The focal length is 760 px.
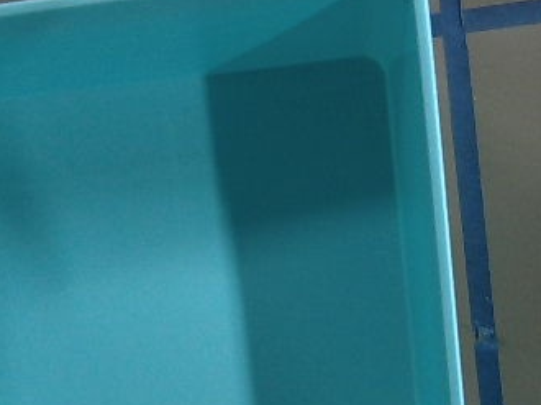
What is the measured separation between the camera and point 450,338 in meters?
0.226

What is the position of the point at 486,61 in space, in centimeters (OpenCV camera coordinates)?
(9.1, -5.9, 32.4)

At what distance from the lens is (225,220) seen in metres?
0.337

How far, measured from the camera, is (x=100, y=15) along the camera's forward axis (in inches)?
9.86

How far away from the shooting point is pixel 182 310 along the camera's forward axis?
13.36 inches

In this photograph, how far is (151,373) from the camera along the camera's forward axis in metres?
0.341

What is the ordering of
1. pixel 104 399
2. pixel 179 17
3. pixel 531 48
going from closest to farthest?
1. pixel 179 17
2. pixel 531 48
3. pixel 104 399

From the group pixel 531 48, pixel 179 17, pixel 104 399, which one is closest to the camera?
pixel 179 17

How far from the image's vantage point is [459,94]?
0.326 m

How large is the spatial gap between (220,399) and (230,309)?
0.041 m

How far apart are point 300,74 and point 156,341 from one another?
0.134 metres

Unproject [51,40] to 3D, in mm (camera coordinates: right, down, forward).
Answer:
(-75, -55, 274)

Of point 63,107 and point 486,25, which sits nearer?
point 486,25

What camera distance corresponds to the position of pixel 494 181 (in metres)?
0.323

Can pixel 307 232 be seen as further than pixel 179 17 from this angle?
Yes

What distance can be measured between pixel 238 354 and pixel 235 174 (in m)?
0.080

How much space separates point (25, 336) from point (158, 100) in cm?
12.3

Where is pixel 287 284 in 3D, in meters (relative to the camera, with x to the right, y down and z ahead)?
(0.008, 0.036, 0.333)

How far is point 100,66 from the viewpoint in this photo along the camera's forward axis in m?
0.315

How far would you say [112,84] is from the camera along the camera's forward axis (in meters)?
0.343

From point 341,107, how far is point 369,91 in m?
0.014

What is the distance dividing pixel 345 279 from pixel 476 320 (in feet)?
0.196
